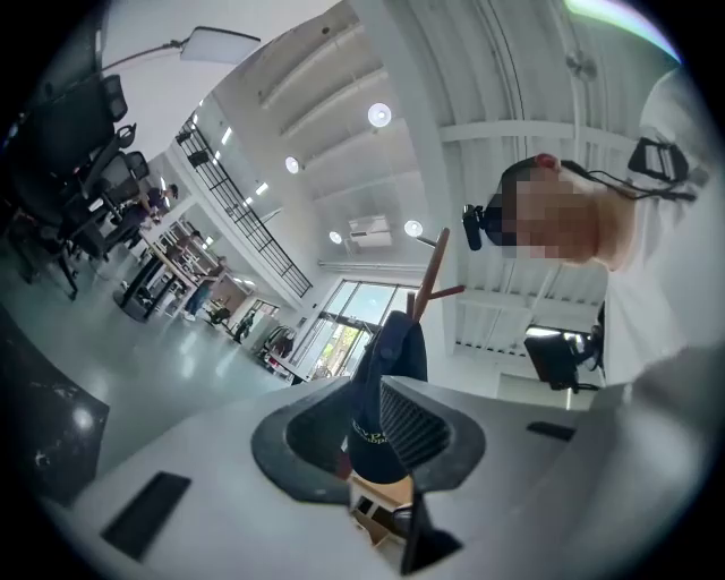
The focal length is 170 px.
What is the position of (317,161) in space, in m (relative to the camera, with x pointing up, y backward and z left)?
(4.729, -5.236, 1.755)

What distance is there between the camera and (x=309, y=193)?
21.677 feet

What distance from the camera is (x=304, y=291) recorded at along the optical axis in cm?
715.0

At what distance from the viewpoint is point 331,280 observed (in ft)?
23.653

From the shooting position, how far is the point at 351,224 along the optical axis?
5917 mm

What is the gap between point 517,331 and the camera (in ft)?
7.268

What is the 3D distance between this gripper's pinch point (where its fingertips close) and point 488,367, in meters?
4.465

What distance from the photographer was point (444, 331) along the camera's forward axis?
10.153 ft

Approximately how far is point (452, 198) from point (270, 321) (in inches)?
267.59

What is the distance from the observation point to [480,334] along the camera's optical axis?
3079 millimetres

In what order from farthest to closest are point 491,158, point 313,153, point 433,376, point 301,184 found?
1. point 301,184
2. point 313,153
3. point 433,376
4. point 491,158

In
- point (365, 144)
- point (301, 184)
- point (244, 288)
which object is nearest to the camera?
point (365, 144)

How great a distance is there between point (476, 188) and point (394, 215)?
4.551m

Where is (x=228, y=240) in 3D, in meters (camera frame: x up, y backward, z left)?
(1.709, -4.795, 4.717)

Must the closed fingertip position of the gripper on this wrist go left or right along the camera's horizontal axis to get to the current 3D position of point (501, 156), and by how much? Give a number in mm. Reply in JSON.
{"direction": "right", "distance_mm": 1160}

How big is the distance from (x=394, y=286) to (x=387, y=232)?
1924 mm

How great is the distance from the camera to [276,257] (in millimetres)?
6071

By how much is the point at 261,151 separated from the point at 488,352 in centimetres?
989.4

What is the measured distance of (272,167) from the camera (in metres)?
5.375

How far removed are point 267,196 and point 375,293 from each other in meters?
6.115

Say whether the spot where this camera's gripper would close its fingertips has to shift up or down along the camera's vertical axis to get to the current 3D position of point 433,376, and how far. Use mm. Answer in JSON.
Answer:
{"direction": "down", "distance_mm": 1955}

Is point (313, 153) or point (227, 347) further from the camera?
point (313, 153)

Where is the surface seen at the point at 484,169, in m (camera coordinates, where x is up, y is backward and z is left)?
(1.104, -1.167, -1.077)

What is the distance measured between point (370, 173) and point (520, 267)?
5082 mm

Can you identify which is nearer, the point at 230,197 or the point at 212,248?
the point at 230,197

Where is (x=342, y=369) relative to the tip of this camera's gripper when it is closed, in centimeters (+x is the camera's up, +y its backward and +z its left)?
(-200.1, -402.5, 60.3)

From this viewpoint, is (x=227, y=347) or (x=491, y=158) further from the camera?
(x=227, y=347)
